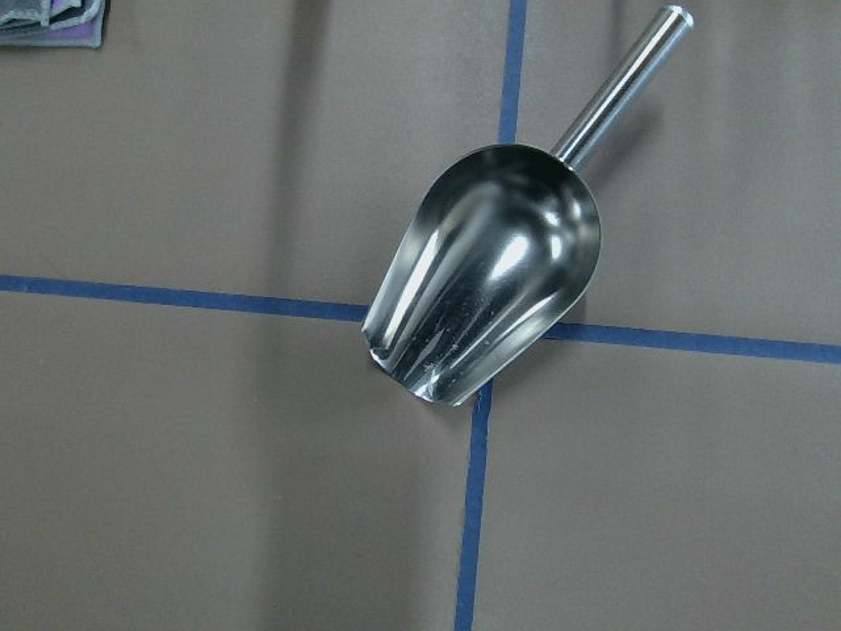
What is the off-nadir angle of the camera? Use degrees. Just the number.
7
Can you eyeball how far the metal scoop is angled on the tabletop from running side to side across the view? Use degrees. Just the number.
45
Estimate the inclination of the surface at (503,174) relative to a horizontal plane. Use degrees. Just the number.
33
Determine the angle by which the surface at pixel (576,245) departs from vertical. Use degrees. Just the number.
55
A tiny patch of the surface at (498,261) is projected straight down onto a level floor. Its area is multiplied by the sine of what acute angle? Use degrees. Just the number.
80
